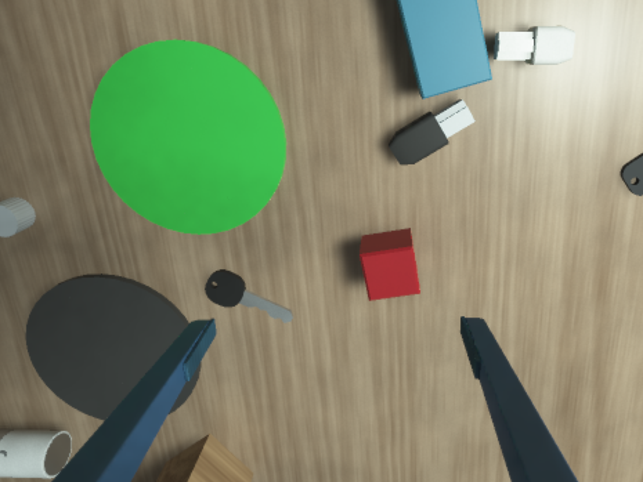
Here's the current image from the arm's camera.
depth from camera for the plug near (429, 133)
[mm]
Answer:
208 mm, roughly.
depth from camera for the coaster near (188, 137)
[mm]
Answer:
233 mm, roughly.
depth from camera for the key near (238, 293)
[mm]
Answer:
266 mm, roughly.
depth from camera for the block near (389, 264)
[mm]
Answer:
222 mm, roughly.
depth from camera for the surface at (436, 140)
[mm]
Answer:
209 mm, roughly.
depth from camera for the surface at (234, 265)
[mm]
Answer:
263 mm, roughly.
